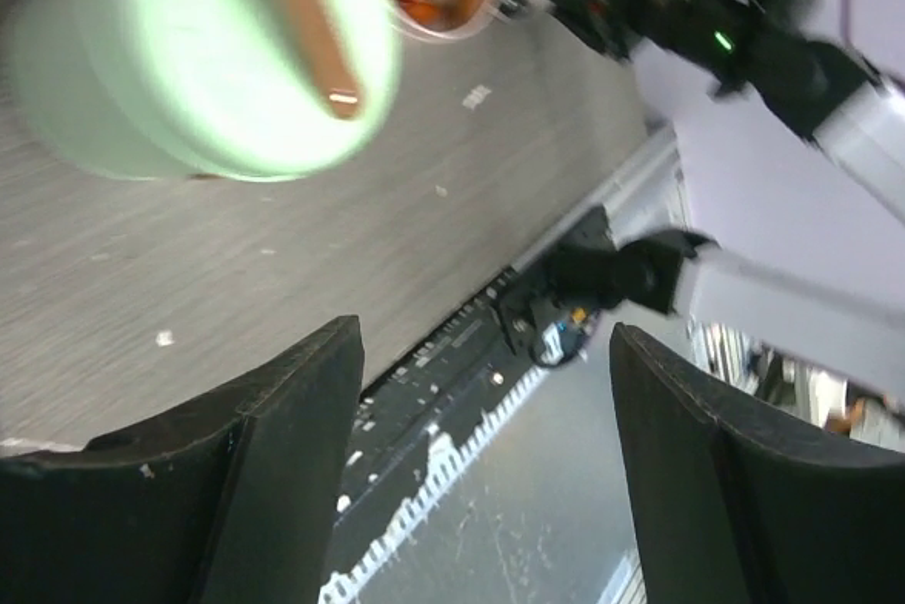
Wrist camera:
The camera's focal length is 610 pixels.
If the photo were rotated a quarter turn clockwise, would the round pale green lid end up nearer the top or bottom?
top
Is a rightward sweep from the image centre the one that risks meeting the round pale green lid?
no
